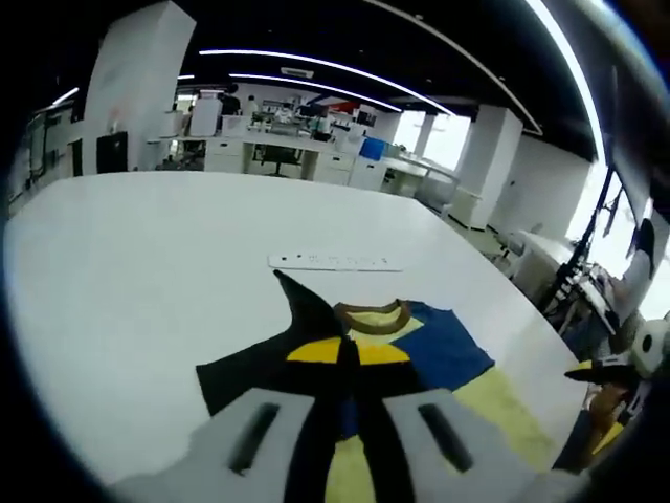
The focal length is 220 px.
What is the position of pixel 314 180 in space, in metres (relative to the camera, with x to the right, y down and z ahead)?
(-0.323, -0.706, 2.264)

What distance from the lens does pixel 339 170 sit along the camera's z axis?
7.473 ft

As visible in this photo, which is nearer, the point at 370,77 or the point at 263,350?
the point at 263,350

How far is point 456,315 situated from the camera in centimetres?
39.8

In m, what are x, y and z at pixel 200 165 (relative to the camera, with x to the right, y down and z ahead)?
(-1.675, -0.952, 2.033)

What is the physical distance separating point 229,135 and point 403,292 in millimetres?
2227

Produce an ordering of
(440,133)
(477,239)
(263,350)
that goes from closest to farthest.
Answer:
1. (263,350)
2. (477,239)
3. (440,133)

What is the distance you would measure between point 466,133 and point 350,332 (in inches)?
241.75

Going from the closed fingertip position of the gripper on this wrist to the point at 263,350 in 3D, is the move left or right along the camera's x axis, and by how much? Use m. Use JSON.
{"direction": "left", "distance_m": 0.101}

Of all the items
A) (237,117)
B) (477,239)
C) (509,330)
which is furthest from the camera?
(477,239)

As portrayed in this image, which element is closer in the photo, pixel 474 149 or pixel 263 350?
pixel 263 350

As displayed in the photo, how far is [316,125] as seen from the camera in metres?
5.081

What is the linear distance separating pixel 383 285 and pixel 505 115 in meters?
4.691

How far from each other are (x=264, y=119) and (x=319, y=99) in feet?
7.915

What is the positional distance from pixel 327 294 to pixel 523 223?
516.1 cm

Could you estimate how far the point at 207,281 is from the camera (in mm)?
315

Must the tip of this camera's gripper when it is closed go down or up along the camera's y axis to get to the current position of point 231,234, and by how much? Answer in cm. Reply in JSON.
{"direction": "up", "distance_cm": 8.0}

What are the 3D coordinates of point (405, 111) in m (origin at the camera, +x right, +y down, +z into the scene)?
(2.011, -4.490, 6.136)

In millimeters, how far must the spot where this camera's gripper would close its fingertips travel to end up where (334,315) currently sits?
209

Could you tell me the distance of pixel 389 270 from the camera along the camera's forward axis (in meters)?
0.485

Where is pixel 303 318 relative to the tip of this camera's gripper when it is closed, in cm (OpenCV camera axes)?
(-5.9, 5.3, 18.5)

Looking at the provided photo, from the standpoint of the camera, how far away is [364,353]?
95mm

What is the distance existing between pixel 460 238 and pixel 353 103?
22.581 ft

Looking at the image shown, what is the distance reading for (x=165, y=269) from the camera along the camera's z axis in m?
0.298

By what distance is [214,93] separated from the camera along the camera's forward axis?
1474mm

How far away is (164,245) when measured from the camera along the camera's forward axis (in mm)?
345

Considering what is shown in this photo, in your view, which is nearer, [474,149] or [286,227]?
[286,227]
